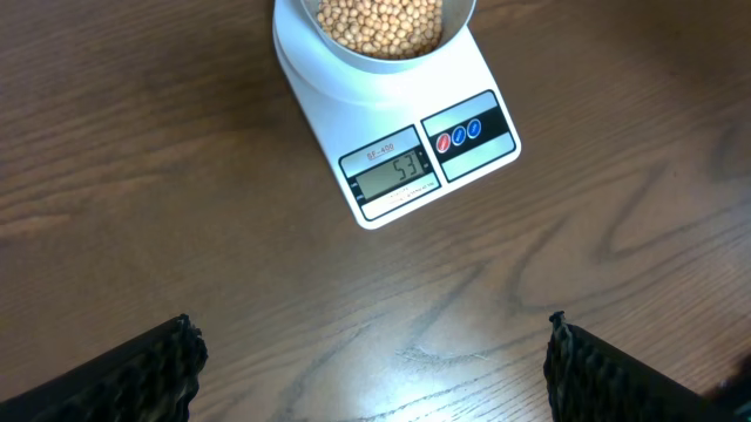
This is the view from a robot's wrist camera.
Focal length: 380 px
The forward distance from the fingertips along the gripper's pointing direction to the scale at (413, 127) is 0.232 metres.
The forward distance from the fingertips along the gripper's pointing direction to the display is 0.215 metres.
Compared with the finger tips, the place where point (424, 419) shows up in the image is lower.
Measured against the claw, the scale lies right.
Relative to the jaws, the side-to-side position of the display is 0.014 metres to the right.
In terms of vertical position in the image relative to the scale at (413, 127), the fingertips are further down.
